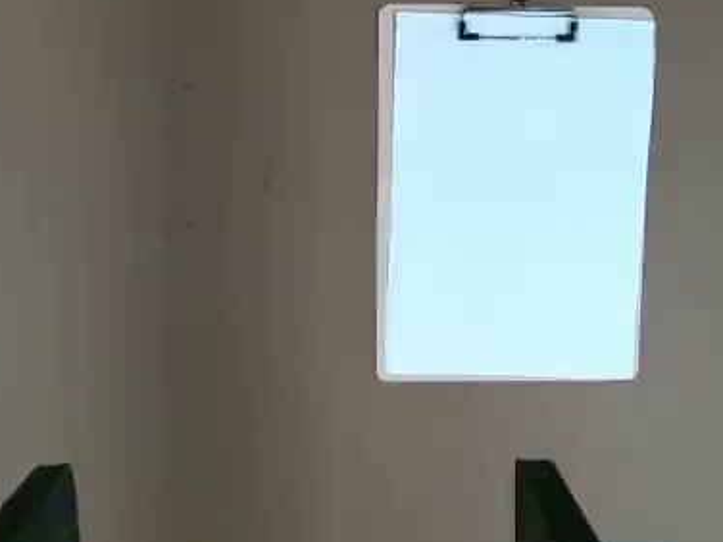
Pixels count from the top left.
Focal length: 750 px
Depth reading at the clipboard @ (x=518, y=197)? 61.1 cm
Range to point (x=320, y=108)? 59.3 cm
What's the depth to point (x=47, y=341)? 61.7 cm
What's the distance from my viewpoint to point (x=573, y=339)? 63.5 cm
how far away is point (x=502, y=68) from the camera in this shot 59.1 cm
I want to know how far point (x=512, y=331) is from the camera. 63.2 cm
